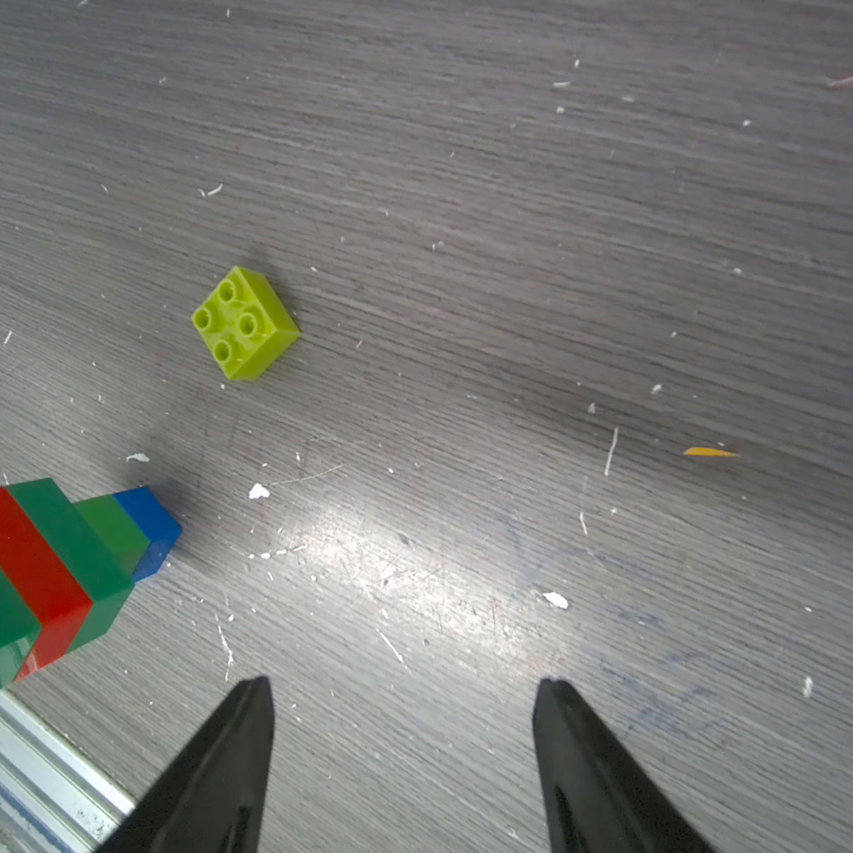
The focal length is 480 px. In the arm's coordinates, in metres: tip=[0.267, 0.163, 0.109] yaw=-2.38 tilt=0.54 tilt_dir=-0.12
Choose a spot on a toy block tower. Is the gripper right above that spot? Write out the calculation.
Toy block tower: at (13, 576)
Where the gripper would land: (509, 555)
Offset right in the picture ≈ -0.168 m
Offset up in the picture ≈ -0.005 m
Picture right, in the arm's axes = (cos(yaw), sin(yaw)) = (cos(-2.38), sin(-2.38)) = (-0.724, -0.690)
Picture up, in the arm's axes = (-sin(yaw), cos(yaw)) = (0.690, -0.724)
Move = offset right × picture right + offset up × picture up = -0.168 × (-0.724, -0.690) + (-0.005) × (0.690, -0.724) = (0.118, 0.120) m
Target = tip + move = (0.267, 0.163) + (0.118, 0.120) = (0.385, 0.283) m
Length of the move = √(0.118² + 0.120²) = 0.168 m
Lined up (within 0.02 m)? 0.168 ≥ 0.02, so no
